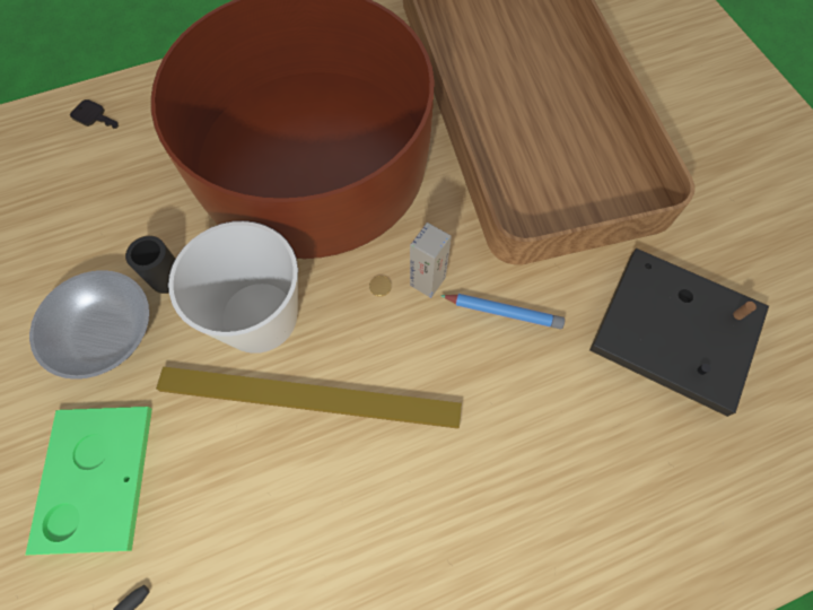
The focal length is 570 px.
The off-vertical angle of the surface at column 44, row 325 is 31 deg.
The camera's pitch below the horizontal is 66 deg.
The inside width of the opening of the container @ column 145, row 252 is 2.3 cm.
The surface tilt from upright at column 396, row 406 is 90 deg.
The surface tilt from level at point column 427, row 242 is 0 deg.
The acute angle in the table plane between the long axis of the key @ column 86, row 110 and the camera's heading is 62 deg.
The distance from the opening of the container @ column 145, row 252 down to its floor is 4.3 cm.
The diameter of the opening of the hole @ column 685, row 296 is 1.3 cm.
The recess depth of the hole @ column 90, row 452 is 0.3 cm.
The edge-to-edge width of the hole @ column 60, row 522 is 2.6 cm.
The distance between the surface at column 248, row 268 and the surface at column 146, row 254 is 8.7 cm.
